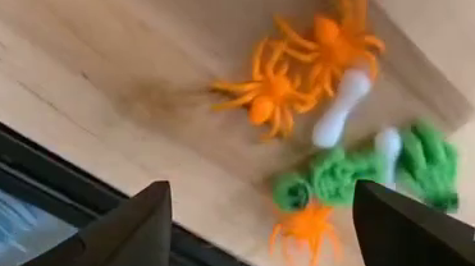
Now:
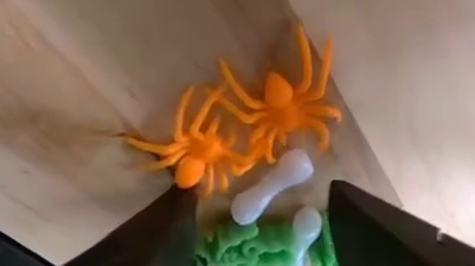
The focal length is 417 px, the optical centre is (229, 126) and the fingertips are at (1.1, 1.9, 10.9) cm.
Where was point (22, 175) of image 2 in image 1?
[141, 142]
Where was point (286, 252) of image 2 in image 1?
[375, 171]
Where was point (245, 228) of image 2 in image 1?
[331, 152]
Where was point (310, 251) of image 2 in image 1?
[397, 168]
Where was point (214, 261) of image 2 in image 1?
[313, 187]
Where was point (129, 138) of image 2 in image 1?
[218, 92]
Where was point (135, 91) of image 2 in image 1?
[215, 51]
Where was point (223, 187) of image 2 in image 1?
[290, 125]
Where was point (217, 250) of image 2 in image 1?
[312, 176]
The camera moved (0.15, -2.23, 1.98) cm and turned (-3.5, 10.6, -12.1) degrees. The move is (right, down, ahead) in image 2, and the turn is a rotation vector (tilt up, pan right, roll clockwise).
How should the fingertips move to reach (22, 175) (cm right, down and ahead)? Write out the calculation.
Same point in image 1: (141, 142)
Lens distortion: small
Without the rotation = (141, 142) rotated by (3.5, -10.6, 12.1) degrees = (58, 88)
Disparity in y = 88 − 175 = -87 px
Pixels from centre = 88 − 126 = -38 px
Depth = (focal length × move down − pixels from centre × move ahead) / disparity = (417 × (-2.23) − (-38) × 1.98) / (-87) = (-929.91 − (-75.24)) / (-87) = -854.67 / (-87) = 9.8 cm
Right of the camera = (x − centre x) × depth / focal length = (22 − 229) × 9.8 / 417 = -4.9 cm
Down from the camera = (y − centre y) × depth / focal length = (175 − 126) × 9.8 / 417 = 1.2 cm
Offset = (right, down, depth) − fingertips = (-4.9, 1.2, 9.8) − (1.1, 1.9, 10.9) = (-6.0, -0.7, -1.1) cm
Between the fingers? no
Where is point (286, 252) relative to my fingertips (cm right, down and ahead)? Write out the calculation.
Same point in image 1: (375, 171)
Lens distortion: small
Without the rotation = (375, 171) rotated by (3.5, -10.6, 12.1) degrees = (283, 164)
Disparity in y = 164 − 252 = -88 px
Pixels from centre = 164 − 126 = 38 px
Depth = (focal length × move down − pixels from centre × move ahead) / disparity = (417 × (-2.23) − 38 × 1.98) / (-88) = (-929.91 − 75.24) / (-88) = -1005.15 / (-88) = 11.4 cm
Right of the camera = (x − centre x) × depth / focal length = (286 − 229) × 11.4 / 417 = 1.6 cm
Down from the camera = (y − centre y) × depth / focal length = (252 − 126) × 11.4 / 417 = 3.4 cm
Offset = (right, down, depth) − fingertips = (1.6, 3.4, 11.4) − (1.1, 1.9, 10.9) = (0.5, 1.5, 0.5) cm
Between the fingers? maybe
